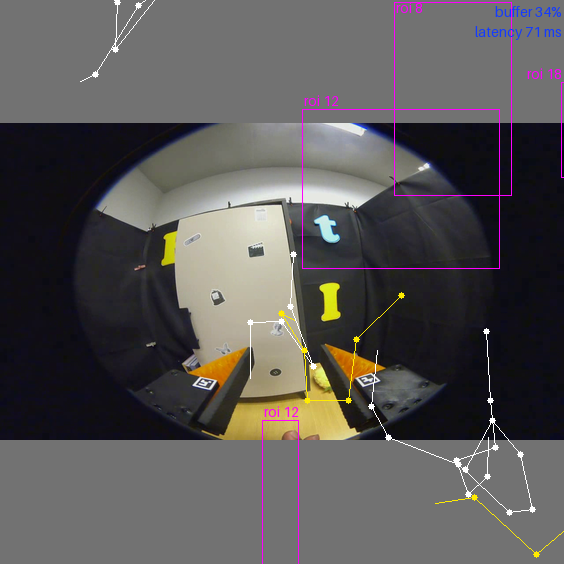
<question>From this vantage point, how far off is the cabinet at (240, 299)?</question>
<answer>The camera is 0.365 m from the cabinet at (240, 299).</answer>
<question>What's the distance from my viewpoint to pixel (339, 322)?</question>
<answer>1.051 m or so.</answer>
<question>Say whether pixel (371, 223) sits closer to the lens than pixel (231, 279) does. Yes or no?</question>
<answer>no</answer>
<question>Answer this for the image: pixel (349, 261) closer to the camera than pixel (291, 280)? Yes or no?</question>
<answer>no</answer>
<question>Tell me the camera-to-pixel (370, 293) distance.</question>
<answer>Depth: 1.017 m.</answer>
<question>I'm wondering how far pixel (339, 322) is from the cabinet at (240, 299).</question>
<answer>Estimated: 0.922 m.</answer>
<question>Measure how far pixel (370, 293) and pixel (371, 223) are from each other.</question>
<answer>About 0.667 m, straight-line.</answer>
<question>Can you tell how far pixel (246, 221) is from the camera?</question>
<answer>The camera is 0.370 m from pixel (246, 221).</answer>
